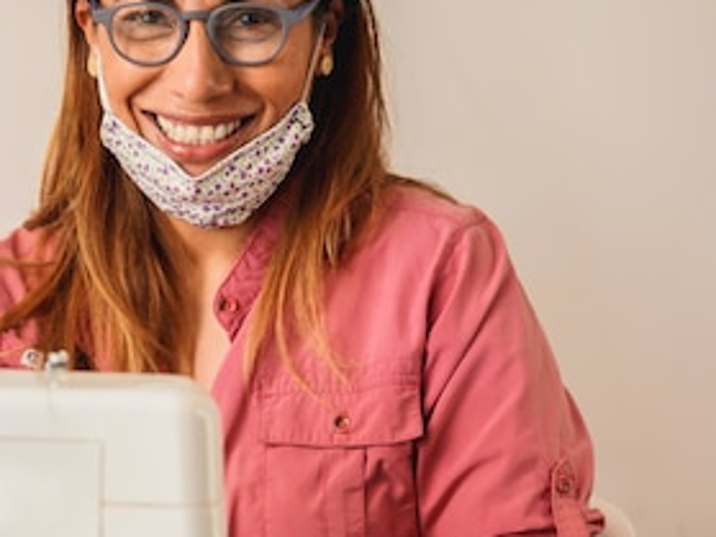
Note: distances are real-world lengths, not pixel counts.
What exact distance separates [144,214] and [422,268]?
1.06 feet

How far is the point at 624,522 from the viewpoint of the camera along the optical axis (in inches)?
84.2

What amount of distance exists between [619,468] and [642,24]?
649 mm

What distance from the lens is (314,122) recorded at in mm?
2160

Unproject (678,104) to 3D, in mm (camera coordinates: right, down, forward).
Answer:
(459, -235, 2895)

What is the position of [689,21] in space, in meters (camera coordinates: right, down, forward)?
(0.47, -0.35, 2.89)

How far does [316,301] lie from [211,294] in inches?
6.0

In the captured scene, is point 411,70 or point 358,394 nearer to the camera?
point 358,394

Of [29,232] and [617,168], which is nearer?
[29,232]

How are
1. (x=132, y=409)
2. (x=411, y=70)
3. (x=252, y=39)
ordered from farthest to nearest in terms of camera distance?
(x=411, y=70) → (x=252, y=39) → (x=132, y=409)

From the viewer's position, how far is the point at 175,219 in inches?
85.1

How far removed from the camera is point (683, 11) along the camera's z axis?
289cm

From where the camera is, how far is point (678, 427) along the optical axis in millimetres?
2944

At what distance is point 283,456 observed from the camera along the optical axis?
2046 millimetres

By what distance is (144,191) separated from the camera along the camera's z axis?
2099 mm

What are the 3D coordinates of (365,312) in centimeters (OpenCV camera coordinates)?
(1, 5, 207)

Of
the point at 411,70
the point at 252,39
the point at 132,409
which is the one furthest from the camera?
the point at 411,70

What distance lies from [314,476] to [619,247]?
0.99m

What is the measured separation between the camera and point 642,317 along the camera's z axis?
2924 mm

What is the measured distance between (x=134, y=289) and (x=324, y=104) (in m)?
0.29

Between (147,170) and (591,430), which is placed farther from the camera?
(591,430)

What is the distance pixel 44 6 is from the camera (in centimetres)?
280

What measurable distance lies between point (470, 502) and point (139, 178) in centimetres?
48
